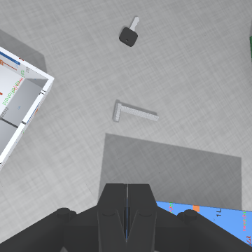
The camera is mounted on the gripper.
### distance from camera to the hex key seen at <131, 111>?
Around 38.7 cm.

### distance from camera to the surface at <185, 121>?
Around 41.9 cm.

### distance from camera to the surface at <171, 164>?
Around 39.6 cm.

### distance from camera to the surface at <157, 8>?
Around 44.8 cm.

